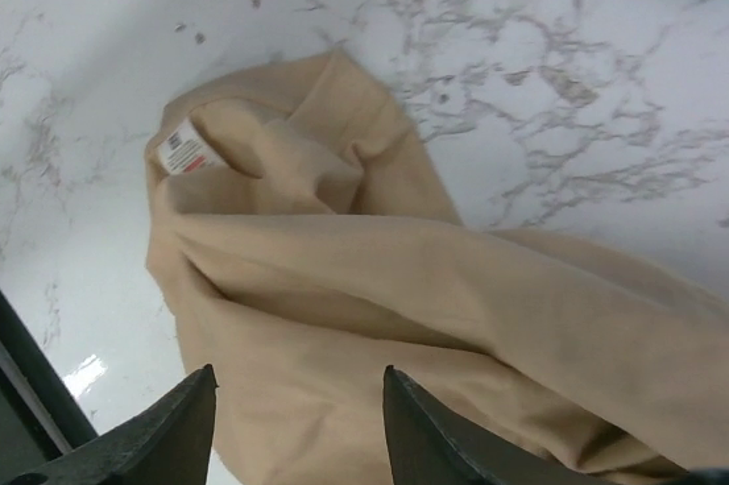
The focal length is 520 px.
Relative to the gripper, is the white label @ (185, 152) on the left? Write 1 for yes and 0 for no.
1

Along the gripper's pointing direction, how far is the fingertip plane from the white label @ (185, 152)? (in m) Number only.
0.125

